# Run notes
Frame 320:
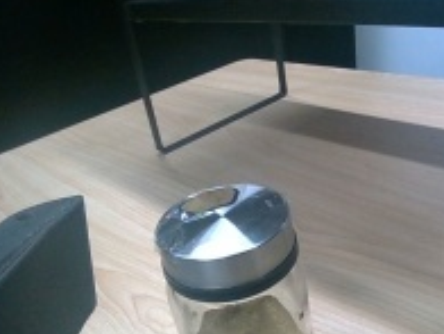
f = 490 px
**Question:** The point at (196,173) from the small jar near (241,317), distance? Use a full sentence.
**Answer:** A string stretched from the point at (196,173) to the small jar near (241,317) would measure 38.9 cm.

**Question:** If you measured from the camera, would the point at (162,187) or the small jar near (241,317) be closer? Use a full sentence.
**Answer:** Out of the point at (162,187) and the small jar near (241,317), closest to the camera is the small jar near (241,317).

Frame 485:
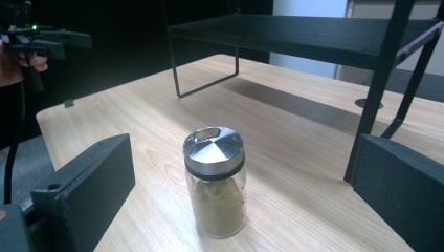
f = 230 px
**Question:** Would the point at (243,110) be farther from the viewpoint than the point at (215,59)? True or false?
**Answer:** false

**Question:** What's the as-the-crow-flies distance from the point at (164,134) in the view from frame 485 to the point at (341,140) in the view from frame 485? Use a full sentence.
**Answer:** A string stretched from the point at (164,134) in the view from frame 485 to the point at (341,140) in the view from frame 485 would measure 38.0 cm.

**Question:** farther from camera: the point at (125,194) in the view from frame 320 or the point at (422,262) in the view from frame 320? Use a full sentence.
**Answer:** When the point at (125,194) in the view from frame 320 and the point at (422,262) in the view from frame 320 are compared by camera distance, the farther is the point at (125,194) in the view from frame 320.

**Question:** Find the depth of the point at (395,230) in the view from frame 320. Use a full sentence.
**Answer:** The point at (395,230) in the view from frame 320 is at a depth of 41.9 cm.

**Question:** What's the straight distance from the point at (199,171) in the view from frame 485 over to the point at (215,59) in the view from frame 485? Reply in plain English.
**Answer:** Straight-line distance, the point at (199,171) in the view from frame 485 to the point at (215,59) in the view from frame 485: 85.9 cm.

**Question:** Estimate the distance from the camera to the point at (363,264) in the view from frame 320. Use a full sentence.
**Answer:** The image puts the point at (363,264) in the view from frame 320 at a depth of 38.6 cm.

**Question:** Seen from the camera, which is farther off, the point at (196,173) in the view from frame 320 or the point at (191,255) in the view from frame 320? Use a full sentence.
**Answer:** When the point at (196,173) in the view from frame 320 and the point at (191,255) in the view from frame 320 are compared by camera distance, the farther is the point at (196,173) in the view from frame 320.

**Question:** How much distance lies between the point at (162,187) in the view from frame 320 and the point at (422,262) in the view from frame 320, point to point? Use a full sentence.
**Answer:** The vector from the point at (162,187) in the view from frame 320 to the point at (422,262) in the view from frame 320 has a length of 32.3 cm.

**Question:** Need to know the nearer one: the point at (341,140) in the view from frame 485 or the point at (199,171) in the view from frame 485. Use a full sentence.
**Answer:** From the camera's viewpoint, the closer of the point at (341,140) in the view from frame 485 and the point at (199,171) in the view from frame 485 is the point at (199,171) in the view from frame 485.

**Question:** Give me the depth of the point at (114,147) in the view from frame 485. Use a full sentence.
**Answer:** The distance between the lens and the point at (114,147) in the view from frame 485 is 7.9 cm.

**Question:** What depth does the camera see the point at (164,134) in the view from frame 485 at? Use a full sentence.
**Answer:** The distance from the camera to the point at (164,134) in the view from frame 485 is 52.5 cm.

